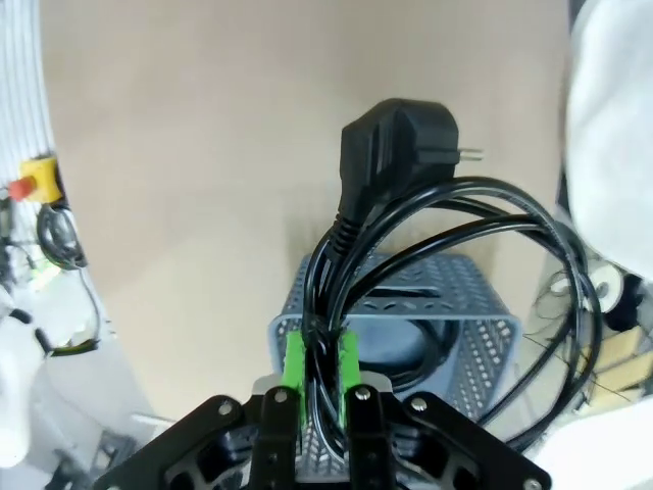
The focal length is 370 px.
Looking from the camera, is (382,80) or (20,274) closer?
(382,80)

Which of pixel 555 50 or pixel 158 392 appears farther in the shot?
pixel 158 392

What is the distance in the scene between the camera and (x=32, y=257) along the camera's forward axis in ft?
1.938

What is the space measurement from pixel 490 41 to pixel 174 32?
1.009 ft

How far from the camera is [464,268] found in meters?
0.363

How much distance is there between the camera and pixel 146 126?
1.151 ft

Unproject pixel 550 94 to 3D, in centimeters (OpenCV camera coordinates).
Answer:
(22.7, -15.9, 30.1)

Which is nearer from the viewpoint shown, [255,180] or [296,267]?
[255,180]

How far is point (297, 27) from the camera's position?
29.8cm

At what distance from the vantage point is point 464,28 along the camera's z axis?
0.284 metres

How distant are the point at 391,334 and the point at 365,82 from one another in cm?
29.5

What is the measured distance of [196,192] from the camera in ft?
1.258

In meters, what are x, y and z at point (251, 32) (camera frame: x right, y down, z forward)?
(-0.070, -0.207, 0.302)

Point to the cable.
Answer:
[441, 241]

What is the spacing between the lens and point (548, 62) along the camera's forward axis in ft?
0.938

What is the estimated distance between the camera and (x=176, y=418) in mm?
592

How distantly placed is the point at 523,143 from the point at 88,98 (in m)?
0.479

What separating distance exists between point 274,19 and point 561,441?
0.849 m
